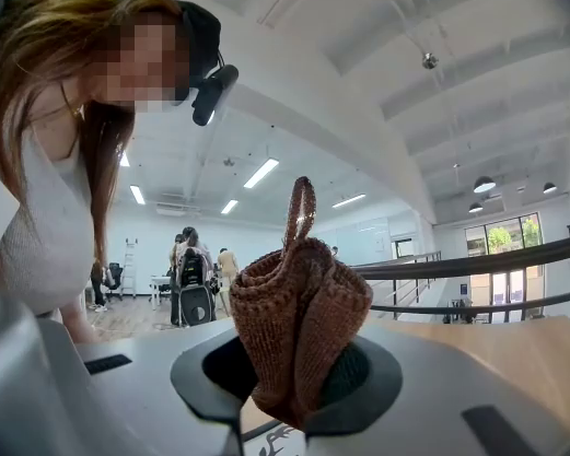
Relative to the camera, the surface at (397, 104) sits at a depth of 90.4 in.
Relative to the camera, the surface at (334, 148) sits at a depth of 61.1 in.
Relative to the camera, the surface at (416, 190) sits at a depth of 131.1 in.
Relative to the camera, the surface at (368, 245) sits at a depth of 219.7 in.
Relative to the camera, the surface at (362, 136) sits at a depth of 70.4 in.
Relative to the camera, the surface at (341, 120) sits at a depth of 60.0 in.
